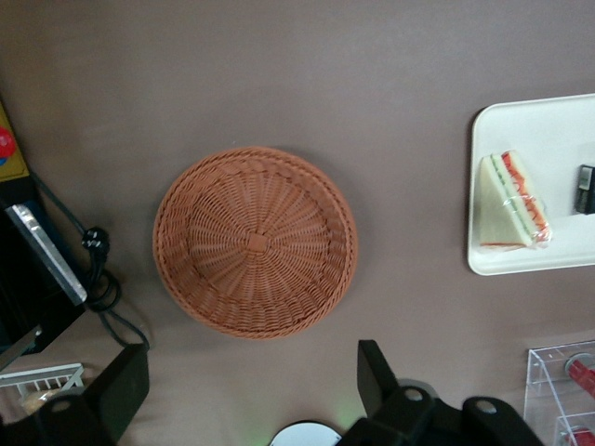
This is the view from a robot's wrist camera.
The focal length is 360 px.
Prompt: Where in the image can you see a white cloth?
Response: There isn't a white cloth in this view.

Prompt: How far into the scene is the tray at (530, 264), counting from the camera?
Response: 58.6 cm

